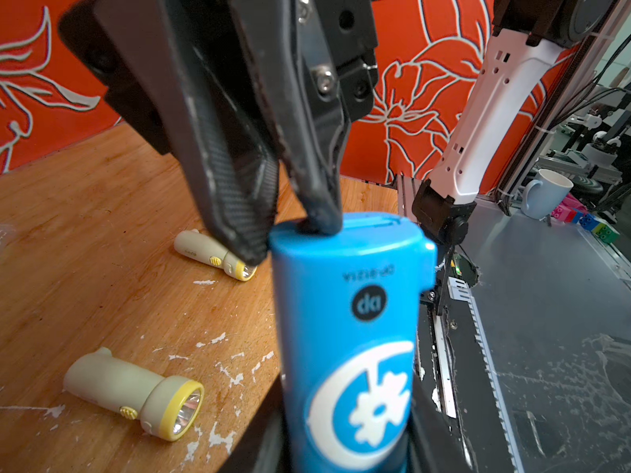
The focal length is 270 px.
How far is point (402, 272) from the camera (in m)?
0.06
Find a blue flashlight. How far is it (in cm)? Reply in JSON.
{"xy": [352, 279], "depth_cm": 5.3}
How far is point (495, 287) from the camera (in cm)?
49.5
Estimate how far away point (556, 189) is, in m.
0.65
